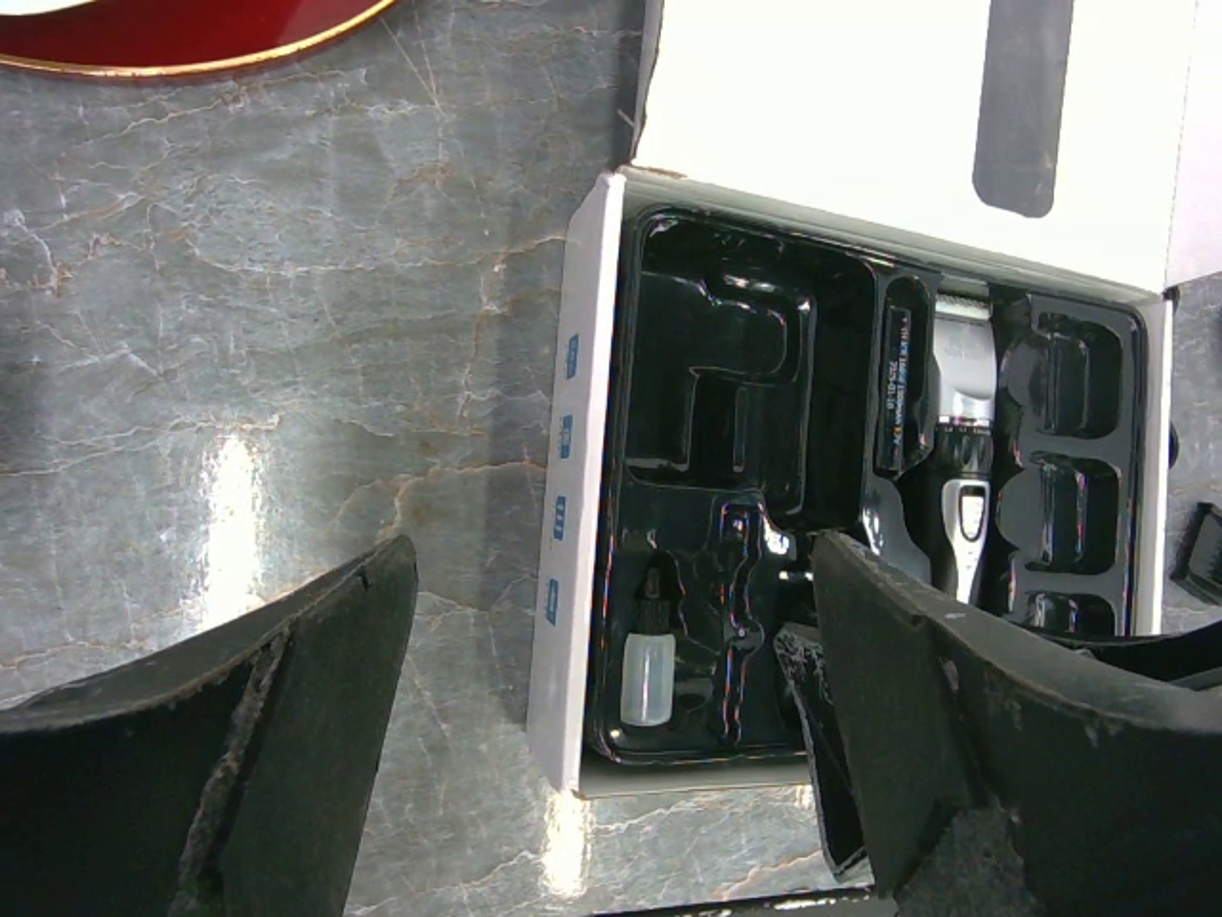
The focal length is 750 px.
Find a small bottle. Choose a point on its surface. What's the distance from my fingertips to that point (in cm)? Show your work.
Where the fingertips would meet: pixel (612, 555), depth ≈ 14.9 cm
Small bottle: pixel (646, 696), depth ≈ 25.7 cm
Ahead = object depth − fingertip depth = 25.7 − 14.9 = 10.8 cm
Right of the fingertips ≈ 1.0 cm
Down from the fingertips ≈ 6.2 cm
Straight-line distance = √(ahead² + right² + down²) = √(10.8² + 1.0² + 6.2²) = 12.5 cm
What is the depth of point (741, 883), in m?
0.329
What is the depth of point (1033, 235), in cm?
30.6
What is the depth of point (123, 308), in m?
0.251
